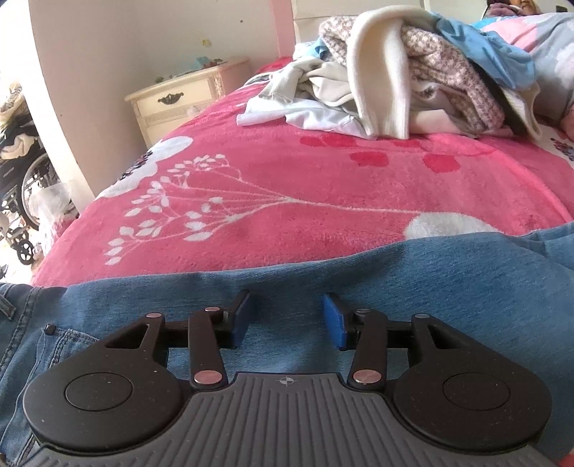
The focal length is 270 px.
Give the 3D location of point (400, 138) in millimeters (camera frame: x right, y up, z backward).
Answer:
(153, 131, -326)

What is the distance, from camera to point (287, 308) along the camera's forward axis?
145mm

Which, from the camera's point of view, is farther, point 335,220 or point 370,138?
point 370,138

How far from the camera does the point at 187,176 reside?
306 millimetres

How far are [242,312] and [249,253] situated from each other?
8.9 centimetres

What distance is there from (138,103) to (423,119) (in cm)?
129.5

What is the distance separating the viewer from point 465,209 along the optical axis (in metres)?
0.21

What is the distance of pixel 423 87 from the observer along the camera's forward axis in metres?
0.28

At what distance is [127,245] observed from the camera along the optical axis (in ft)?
0.73

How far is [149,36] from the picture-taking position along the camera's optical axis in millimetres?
1136

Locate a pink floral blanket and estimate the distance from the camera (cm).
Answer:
(287, 187), 26.1 cm

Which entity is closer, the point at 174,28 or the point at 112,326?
the point at 112,326

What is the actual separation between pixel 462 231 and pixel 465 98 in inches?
9.22

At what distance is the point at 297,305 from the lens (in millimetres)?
145

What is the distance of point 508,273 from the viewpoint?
0.414 ft

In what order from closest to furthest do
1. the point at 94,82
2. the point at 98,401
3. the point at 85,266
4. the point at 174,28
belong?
the point at 98,401
the point at 85,266
the point at 94,82
the point at 174,28

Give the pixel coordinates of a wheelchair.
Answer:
(22, 180)

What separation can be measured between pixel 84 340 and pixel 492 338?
0.825ft

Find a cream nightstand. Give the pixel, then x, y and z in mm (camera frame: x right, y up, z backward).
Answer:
(179, 101), at (-486, 603, -1038)

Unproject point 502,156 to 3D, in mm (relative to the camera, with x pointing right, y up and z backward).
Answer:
(260, 95, -239)
